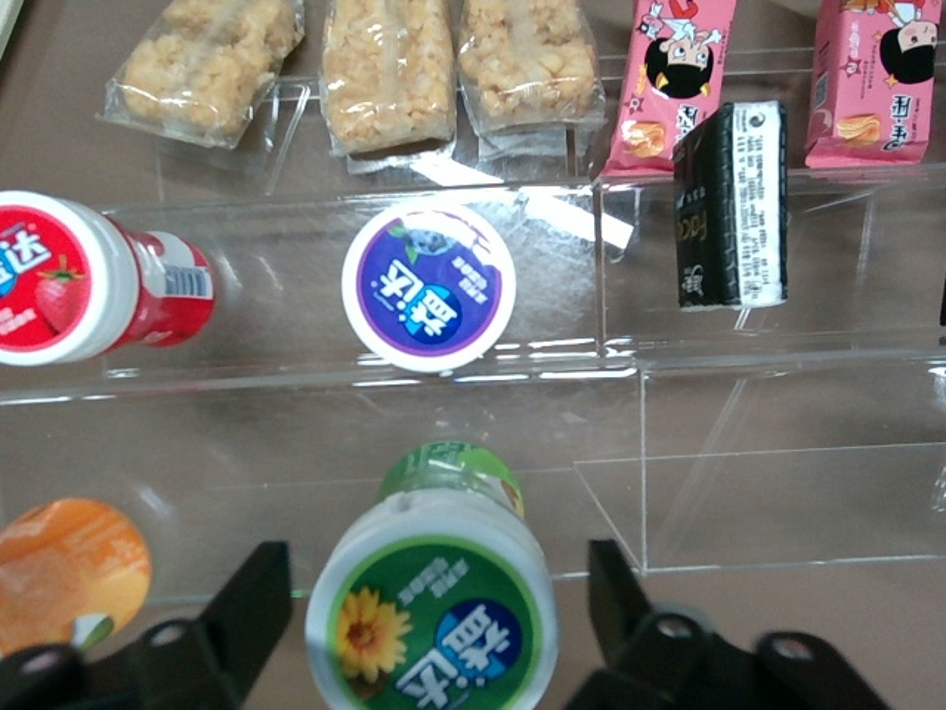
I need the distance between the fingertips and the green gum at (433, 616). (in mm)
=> ~35 millimeters
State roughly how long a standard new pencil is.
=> About 19 centimetres.
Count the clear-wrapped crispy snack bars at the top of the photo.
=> Three bars.
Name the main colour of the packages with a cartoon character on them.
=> The cartoon packages are pink.
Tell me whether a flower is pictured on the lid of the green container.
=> Yes, a yellow flower.
